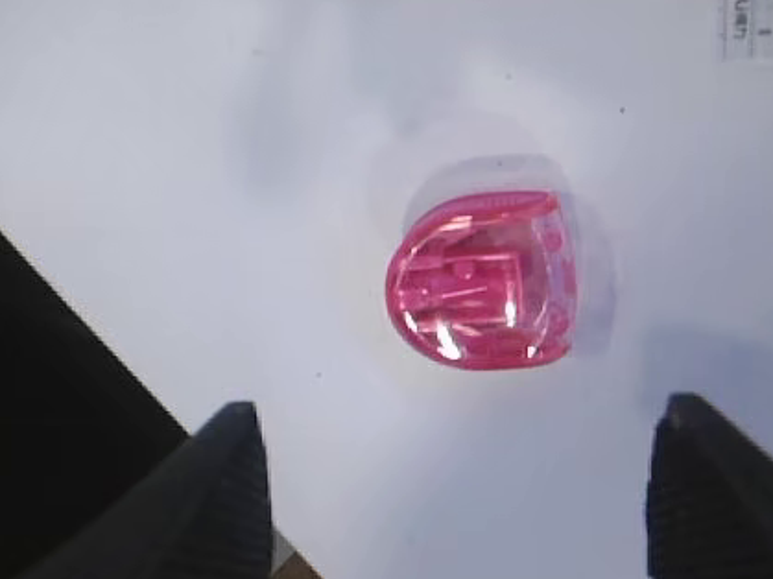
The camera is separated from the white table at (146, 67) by 20.6 cm.
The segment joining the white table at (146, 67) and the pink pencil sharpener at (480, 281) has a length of 9.0 cm.
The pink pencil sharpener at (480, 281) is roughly 4.0 cm across.
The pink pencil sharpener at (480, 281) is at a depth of 19.1 cm.
